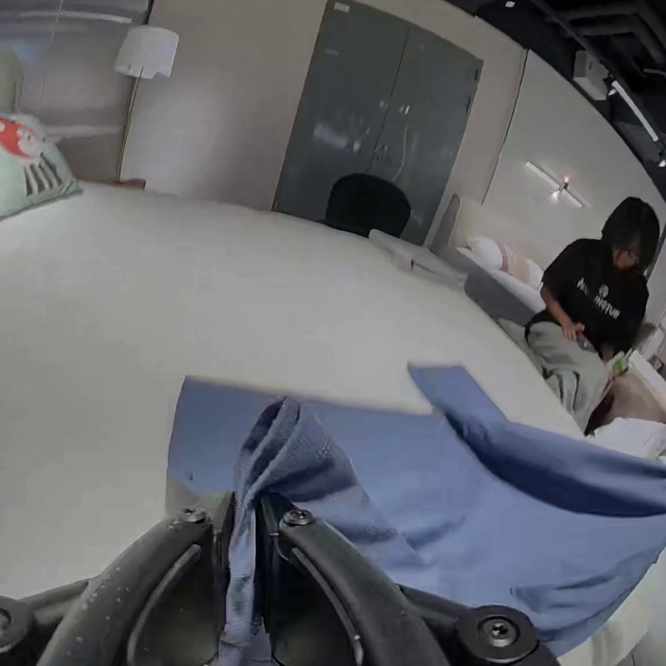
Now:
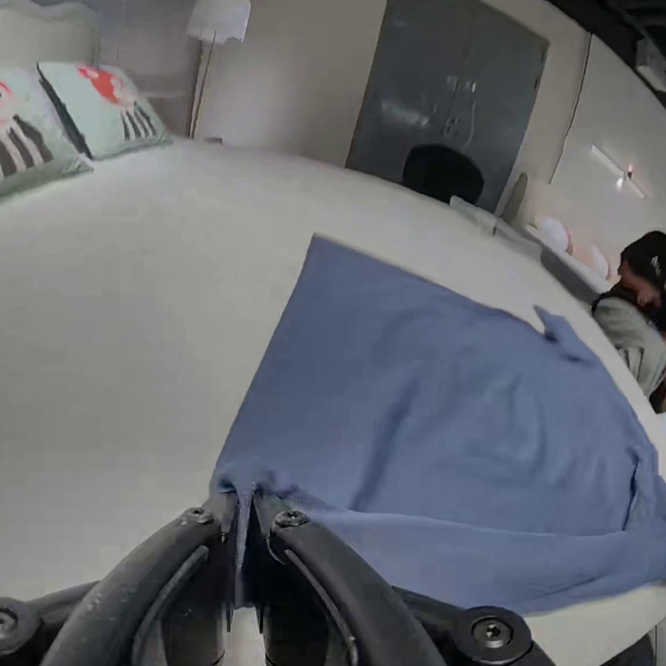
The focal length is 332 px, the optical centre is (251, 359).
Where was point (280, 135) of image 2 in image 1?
[208, 170]
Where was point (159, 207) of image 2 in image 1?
[29, 287]
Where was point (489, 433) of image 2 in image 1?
hidden
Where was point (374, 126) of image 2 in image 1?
[304, 155]
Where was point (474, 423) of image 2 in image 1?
hidden
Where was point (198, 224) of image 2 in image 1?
[58, 309]
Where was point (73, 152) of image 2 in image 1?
out of view
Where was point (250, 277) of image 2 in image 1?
[86, 382]
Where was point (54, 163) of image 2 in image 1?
out of view
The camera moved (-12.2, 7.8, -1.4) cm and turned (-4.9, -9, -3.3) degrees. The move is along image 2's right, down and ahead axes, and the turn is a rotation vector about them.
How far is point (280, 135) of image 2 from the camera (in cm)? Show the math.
Same point in image 1: (208, 170)
Lens distortion: too large to triangulate
Estimated depth ≈ 231.6 cm
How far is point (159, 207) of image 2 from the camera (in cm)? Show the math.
Same point in image 1: (29, 287)
Lens distortion: too large to triangulate
Estimated depth ≈ 49.5 cm
